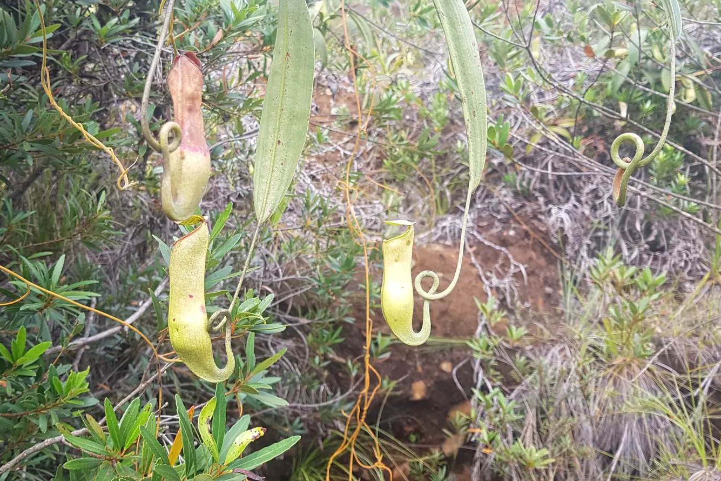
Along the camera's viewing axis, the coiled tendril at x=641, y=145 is 453mm out.
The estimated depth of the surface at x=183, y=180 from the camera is 484mm.
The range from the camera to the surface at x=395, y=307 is 507mm.
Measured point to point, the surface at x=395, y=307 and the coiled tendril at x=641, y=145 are 209mm apart.
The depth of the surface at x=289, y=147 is 506mm.
